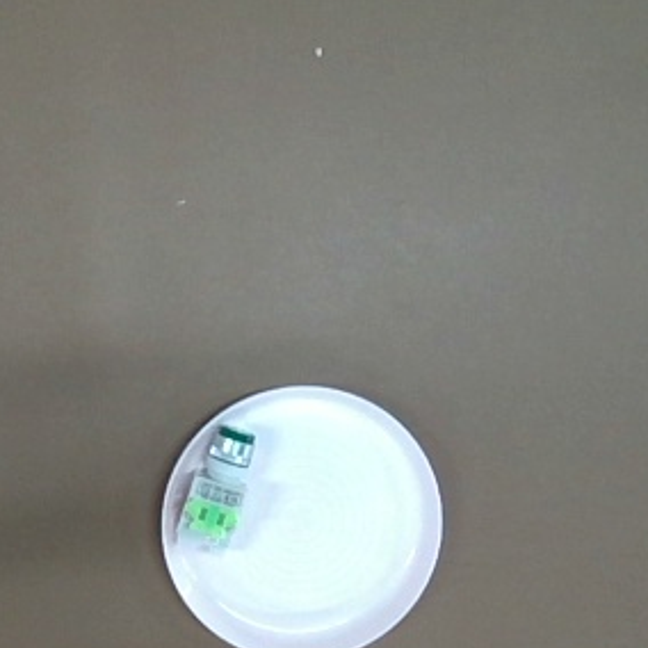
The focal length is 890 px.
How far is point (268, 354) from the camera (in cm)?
58.4
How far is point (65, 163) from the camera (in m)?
0.564
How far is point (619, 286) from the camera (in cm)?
58.8
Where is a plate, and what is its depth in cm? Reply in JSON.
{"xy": [331, 557], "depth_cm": 60.0}
